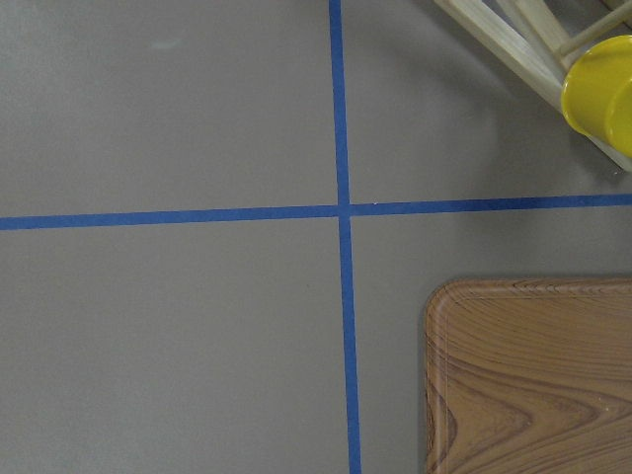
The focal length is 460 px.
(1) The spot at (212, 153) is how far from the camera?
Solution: 38.0 cm
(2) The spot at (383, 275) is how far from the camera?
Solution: 39.0 cm
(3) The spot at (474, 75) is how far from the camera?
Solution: 39.1 cm
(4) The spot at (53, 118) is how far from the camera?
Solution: 37.2 cm
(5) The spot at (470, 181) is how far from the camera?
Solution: 39.3 cm
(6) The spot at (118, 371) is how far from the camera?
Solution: 37.9 cm
